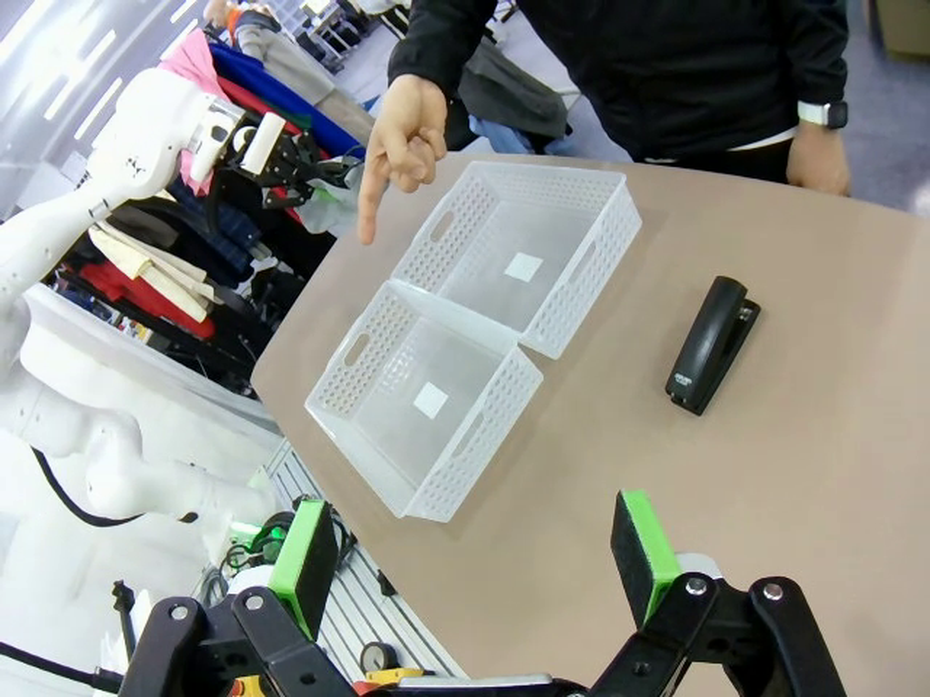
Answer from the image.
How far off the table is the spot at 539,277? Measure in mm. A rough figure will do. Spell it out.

zero millimetres

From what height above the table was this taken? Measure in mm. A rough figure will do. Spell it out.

four hundred thirty-two millimetres

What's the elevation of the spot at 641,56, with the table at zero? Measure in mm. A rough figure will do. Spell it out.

one hundred sixteen millimetres

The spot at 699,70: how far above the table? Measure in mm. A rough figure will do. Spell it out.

seventy-six millimetres

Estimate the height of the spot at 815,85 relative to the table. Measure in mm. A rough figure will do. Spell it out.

twenty-four millimetres

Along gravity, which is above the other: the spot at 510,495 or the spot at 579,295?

the spot at 579,295

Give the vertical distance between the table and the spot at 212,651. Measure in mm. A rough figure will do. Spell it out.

three hundred eighty-one millimetres

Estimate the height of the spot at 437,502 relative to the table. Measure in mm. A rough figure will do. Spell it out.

thirty-seven millimetres

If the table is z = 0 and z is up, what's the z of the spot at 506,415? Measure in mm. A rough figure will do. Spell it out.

twenty-two millimetres

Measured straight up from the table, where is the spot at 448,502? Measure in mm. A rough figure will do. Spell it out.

twenty millimetres

